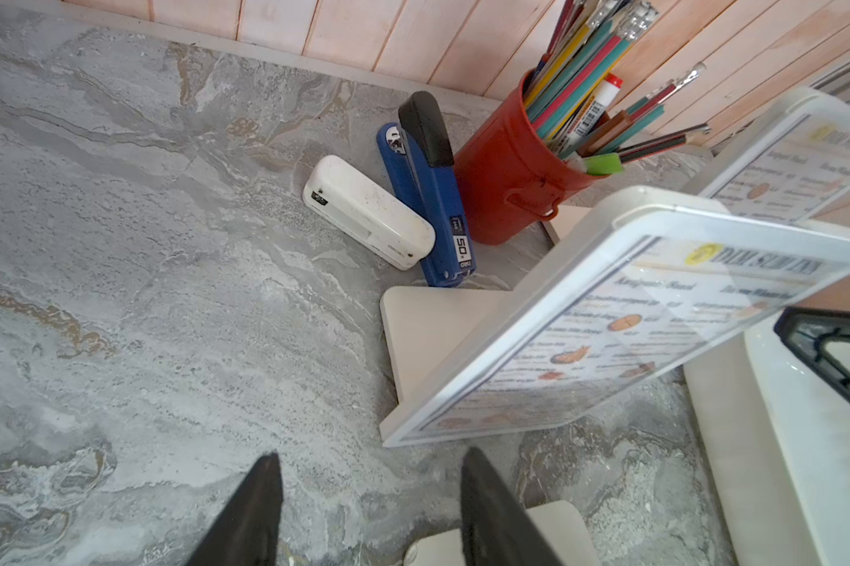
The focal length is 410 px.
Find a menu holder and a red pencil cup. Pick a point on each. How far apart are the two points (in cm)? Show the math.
Menu holder: pixel (664, 273), depth ≈ 16.5 cm
Red pencil cup: pixel (517, 181), depth ≈ 30.6 cm
Difference across the image ≈ 5.2 cm
Depth difference = 30.6 - 16.5 = 14.1 cm
Total distance = √(difference across the image² + depth difference²) = √(5.2² + 14.1²) = 15.0 cm
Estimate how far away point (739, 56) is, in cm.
50.0
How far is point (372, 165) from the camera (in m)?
0.363
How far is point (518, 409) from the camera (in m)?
0.262
